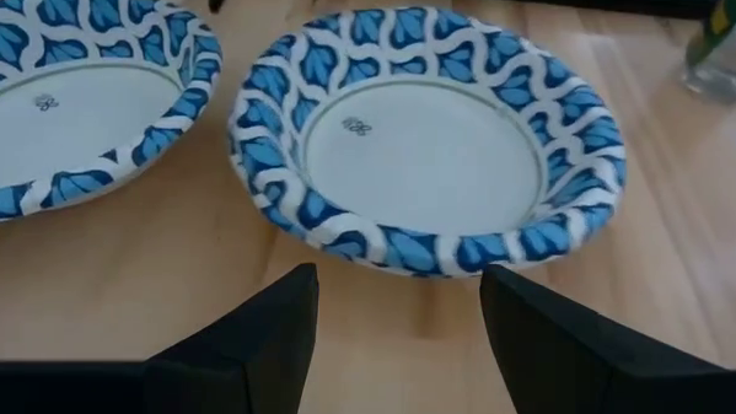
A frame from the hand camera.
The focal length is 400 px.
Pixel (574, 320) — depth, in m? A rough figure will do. 0.07 meters
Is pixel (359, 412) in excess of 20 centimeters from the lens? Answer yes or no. no
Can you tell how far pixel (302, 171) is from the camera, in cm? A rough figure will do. 22 centimeters
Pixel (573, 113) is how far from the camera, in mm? 210 millimeters
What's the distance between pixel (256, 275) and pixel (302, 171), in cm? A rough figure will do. 6 centimeters
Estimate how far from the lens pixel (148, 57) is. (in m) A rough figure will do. 0.26 meters
